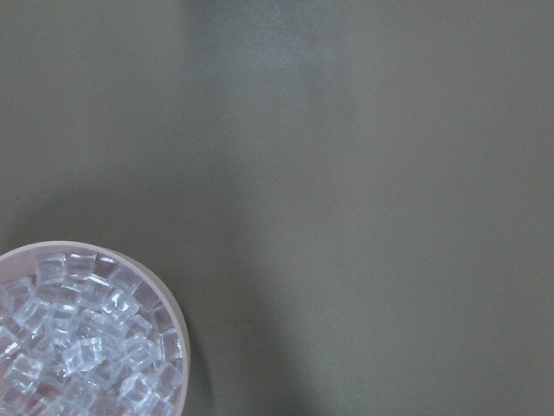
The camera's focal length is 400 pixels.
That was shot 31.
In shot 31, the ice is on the left.
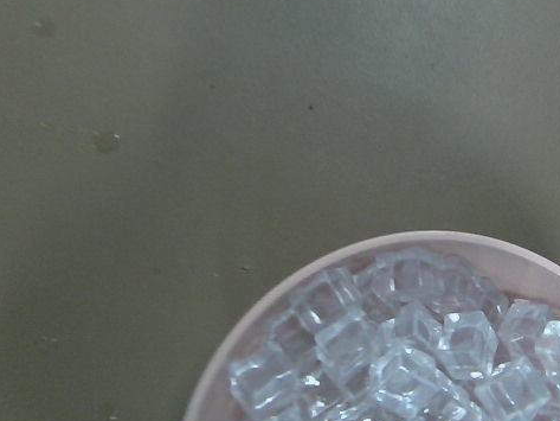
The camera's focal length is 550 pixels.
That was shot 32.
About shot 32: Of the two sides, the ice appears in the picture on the right.
